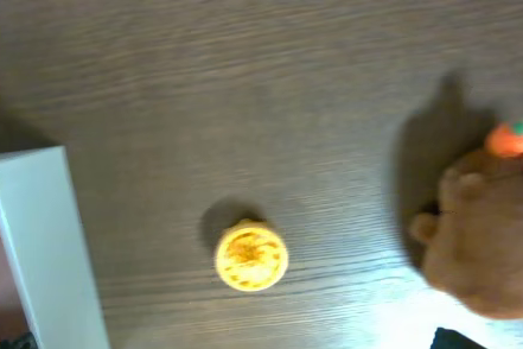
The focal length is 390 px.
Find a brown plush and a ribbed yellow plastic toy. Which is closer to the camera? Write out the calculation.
Brown plush: pixel (509, 255), depth ≈ 22.7 cm
Ribbed yellow plastic toy: pixel (250, 251), depth ≈ 28.3 cm
Compare the depths: 22.7 < 28.3
Closer to the camera: brown plush
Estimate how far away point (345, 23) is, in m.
0.265
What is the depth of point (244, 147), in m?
0.289
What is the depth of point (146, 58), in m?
0.274
